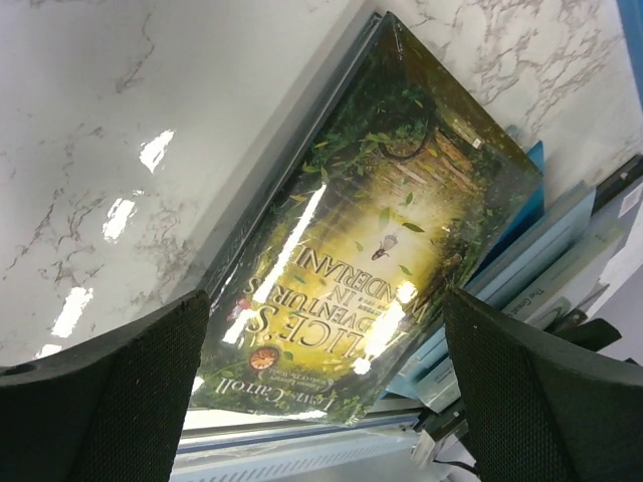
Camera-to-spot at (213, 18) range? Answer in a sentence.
The depth is 142 mm.

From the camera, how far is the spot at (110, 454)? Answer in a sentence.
The camera is 80 mm from the spot at (110, 454).

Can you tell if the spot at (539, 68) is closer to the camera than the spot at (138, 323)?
Nope

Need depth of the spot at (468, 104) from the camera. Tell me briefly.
196 mm or so.

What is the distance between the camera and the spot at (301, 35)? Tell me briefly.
Estimated at 161 mm.

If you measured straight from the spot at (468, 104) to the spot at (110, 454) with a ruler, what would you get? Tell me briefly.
Estimated: 199 mm.

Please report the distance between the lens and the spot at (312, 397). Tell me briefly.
Roughly 250 mm.

